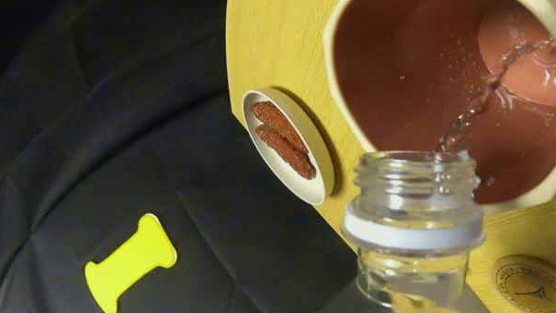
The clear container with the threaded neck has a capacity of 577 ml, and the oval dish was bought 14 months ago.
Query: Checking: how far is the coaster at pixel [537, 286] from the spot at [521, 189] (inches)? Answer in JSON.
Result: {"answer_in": 8.0}
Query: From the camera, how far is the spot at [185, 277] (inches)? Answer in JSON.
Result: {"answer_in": 24.8}
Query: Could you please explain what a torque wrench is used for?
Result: A torque wrench is used to tighten bolts or nuts to a specific, controlled torque.
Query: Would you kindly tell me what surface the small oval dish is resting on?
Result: The dish is resting on a light yellowish wooden surface.
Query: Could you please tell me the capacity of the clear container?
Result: The clear container has a capacity of 577 ml.
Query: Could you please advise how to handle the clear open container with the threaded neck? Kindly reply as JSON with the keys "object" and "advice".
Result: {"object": "clear open container", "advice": "Please grip it gently around the body and tilt it slowly, as it has no lid on."}
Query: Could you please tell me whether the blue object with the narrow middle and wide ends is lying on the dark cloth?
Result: Yes, but it's yellow, not blue.
